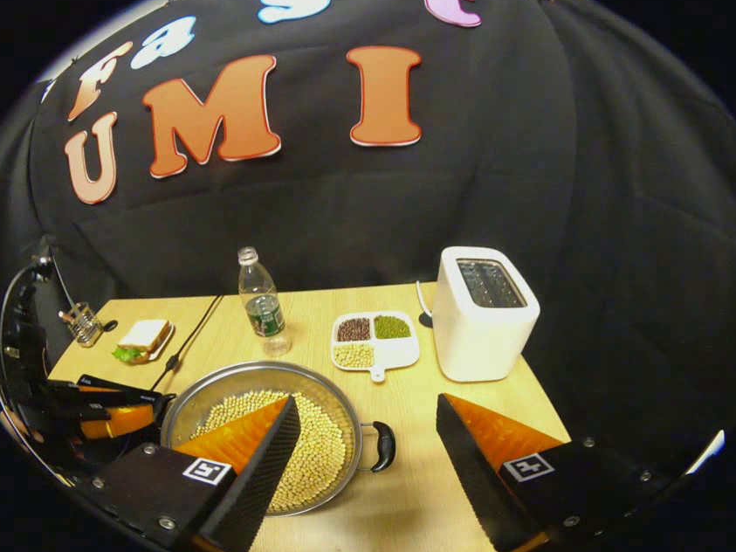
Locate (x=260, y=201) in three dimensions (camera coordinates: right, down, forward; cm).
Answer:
(-26.1, -20.7, 62.3)

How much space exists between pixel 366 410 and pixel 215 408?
234 mm

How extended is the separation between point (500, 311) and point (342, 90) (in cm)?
56.8

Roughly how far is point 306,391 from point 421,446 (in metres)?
0.186

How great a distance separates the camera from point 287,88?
0.453m

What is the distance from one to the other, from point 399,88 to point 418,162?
208 millimetres

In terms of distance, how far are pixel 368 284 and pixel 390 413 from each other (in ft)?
1.595

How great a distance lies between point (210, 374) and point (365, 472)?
27.0cm

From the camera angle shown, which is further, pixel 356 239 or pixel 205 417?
pixel 356 239

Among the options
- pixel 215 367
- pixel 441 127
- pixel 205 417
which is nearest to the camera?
pixel 205 417

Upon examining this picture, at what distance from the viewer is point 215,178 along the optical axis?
56.7cm

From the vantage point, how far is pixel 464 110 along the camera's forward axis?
0.506 meters

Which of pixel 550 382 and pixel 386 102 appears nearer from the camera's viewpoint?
pixel 386 102

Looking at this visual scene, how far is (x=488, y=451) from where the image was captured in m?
0.080

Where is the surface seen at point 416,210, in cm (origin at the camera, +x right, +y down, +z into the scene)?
(12.3, -18.5, 67.5)

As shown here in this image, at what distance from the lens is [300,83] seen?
450 mm

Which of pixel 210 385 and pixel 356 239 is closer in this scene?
pixel 210 385

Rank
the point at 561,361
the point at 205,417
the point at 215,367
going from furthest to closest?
the point at 561,361, the point at 215,367, the point at 205,417

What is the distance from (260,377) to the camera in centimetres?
37.4

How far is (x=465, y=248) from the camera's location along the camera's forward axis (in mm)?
519

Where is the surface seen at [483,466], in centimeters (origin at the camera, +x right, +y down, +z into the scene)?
(4.3, 7.9, 7.3)

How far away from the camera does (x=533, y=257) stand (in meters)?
0.717

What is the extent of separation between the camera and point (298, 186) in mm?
611
